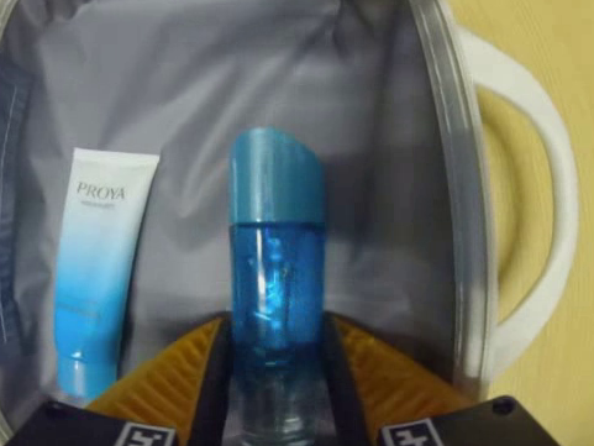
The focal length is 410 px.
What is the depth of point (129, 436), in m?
0.071
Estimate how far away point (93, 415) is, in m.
0.077
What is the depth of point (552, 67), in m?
0.185
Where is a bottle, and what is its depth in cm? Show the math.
Location: (276, 289)
Endpoints: (232, 295), (323, 294)
Size in the image = √((323 − 232)² + (295 − 294)²) = 91 px
Physical size ≈ 3.4 cm
Distance from the camera = focal length × physical size / size in the image = 410 × 3.4 / 91 = 15.3 cm
